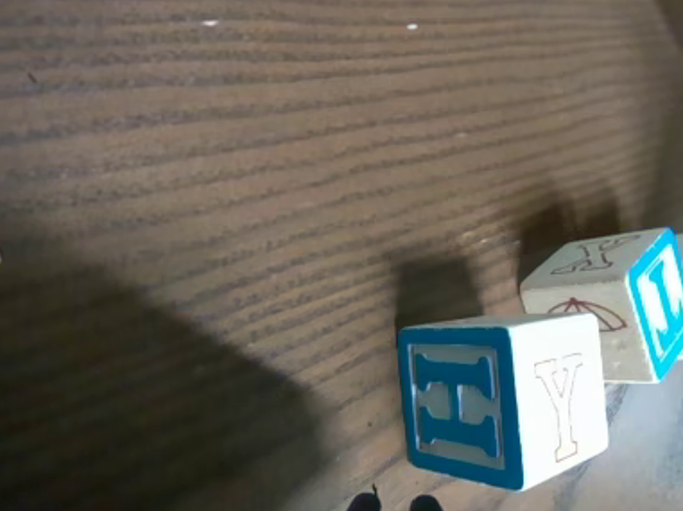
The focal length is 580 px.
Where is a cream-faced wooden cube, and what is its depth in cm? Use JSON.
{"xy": [612, 277], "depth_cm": 13.3}
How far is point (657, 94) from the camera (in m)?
0.216
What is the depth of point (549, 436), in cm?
10.7
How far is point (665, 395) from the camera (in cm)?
21.0
